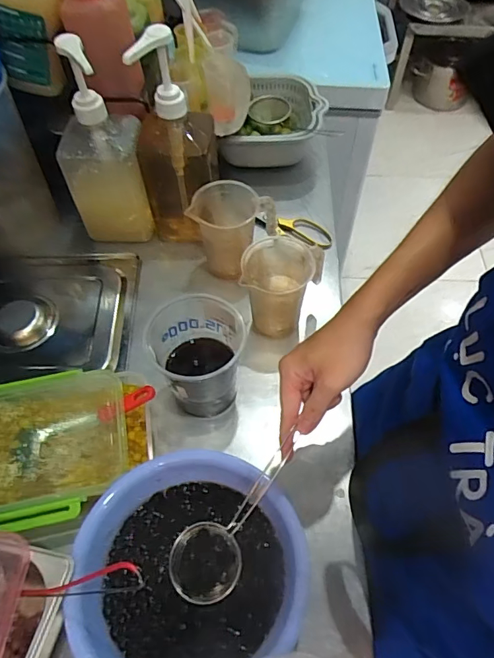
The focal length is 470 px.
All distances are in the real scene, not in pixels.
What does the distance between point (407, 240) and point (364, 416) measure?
212mm

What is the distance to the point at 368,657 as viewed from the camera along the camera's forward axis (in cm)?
45.9

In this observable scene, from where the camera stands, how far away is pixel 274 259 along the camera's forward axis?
643 mm

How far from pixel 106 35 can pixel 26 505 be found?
0.61 meters

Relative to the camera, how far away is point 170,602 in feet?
1.52

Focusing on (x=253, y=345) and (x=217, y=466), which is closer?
(x=217, y=466)

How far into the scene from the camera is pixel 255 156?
817 millimetres

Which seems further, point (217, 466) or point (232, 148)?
point (232, 148)

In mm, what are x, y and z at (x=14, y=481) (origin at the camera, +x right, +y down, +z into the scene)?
(-244, 160, 495)

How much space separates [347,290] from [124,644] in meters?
1.36

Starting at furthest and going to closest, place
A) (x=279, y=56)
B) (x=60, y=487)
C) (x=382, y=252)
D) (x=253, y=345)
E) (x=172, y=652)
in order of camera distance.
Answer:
(x=382, y=252) > (x=279, y=56) > (x=253, y=345) > (x=60, y=487) > (x=172, y=652)

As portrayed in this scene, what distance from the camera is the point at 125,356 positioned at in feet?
2.15

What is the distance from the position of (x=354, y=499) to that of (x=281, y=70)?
0.95 meters

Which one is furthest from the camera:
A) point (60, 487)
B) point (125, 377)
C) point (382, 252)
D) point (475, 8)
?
point (475, 8)

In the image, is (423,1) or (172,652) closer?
(172,652)

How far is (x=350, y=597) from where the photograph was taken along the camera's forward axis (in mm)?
491

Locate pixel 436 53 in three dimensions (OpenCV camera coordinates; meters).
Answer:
(0.829, -1.201, 2.008)

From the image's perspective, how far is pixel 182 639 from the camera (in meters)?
0.45

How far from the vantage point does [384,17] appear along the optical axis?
3.547 ft

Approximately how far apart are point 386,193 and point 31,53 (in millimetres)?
1452

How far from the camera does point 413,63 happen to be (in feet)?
6.56

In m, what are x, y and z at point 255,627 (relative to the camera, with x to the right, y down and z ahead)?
(0.008, 0.289, 0.447)

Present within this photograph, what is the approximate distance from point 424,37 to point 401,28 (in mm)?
117
